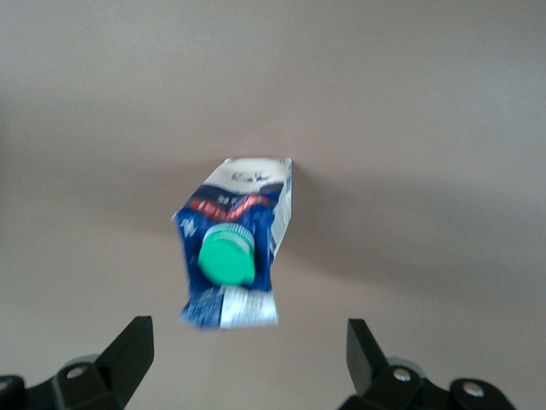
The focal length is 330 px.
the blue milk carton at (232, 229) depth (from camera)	19.1 centimeters.
